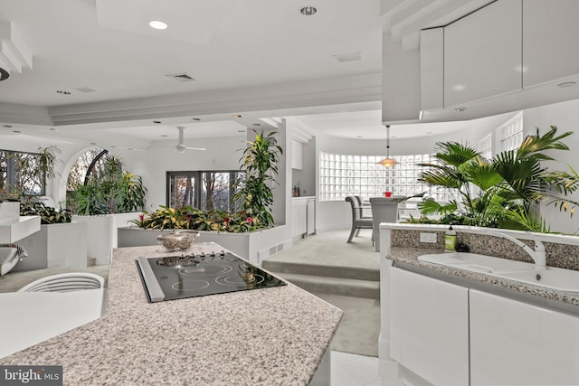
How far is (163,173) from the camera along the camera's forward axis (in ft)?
31.9

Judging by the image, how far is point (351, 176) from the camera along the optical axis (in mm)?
9367

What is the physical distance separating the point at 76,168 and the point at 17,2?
8.86 metres

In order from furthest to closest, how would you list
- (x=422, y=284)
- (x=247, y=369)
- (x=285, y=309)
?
(x=422, y=284), (x=285, y=309), (x=247, y=369)

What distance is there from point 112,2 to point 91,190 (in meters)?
6.37

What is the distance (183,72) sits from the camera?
4.17 metres

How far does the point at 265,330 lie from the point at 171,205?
368 inches

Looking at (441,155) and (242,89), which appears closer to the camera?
(441,155)

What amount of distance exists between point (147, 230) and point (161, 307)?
465 cm

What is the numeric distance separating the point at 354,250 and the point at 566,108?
376cm

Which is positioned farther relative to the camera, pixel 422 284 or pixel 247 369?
pixel 422 284

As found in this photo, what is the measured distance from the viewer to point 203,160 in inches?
367

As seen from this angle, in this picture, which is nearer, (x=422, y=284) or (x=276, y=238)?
(x=422, y=284)

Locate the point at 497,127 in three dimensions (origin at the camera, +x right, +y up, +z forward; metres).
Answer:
(2.93, 0.92, 4.94)

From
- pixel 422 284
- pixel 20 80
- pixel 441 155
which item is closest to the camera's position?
pixel 422 284

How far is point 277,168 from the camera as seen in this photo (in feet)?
20.2

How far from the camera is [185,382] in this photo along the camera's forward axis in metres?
0.71

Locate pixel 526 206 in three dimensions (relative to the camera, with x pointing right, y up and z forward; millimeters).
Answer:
(1857, -107, 2748)

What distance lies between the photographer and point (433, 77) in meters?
2.37

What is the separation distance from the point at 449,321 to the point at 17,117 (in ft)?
22.3

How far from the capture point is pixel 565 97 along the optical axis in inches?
81.7

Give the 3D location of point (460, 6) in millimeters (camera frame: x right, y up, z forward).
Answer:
(1028, 1123, 2109)

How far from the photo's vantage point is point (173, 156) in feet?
31.6
